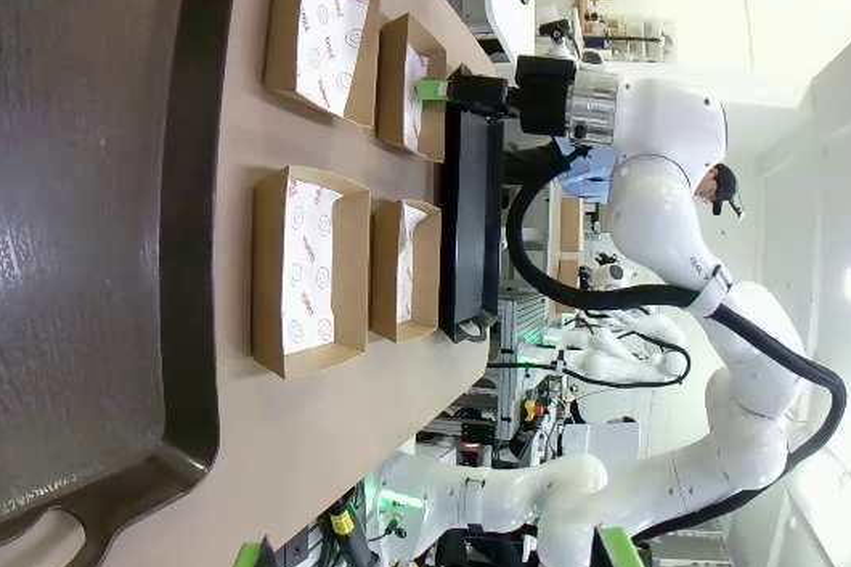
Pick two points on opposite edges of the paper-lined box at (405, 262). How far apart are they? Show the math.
Physical size ~ 15.6 cm
Endpoints: (403, 339), (407, 200)
Size in the image = sqrt((407 - 403)**2 + (339 - 200)**2) = 139 px
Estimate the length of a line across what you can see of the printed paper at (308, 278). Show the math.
Physical size ~ 13.0 cm
Endpoints: (305, 348), (314, 185)
Size in the image = sqrt((314 - 305)**2 + (348 - 185)**2) = 163 px
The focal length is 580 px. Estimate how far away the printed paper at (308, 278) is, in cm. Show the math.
Distance from the camera = focal length * physical size / size in the image = 580 * 13.0 / 163 = 46.3 cm
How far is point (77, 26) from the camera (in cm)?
20.9
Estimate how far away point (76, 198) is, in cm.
23.0
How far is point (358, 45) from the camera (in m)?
0.463
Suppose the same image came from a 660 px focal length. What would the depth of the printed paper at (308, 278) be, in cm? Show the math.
Distance from the camera = focal length * physical size / size in the image = 660 * 13.0 / 163 = 52.6 cm
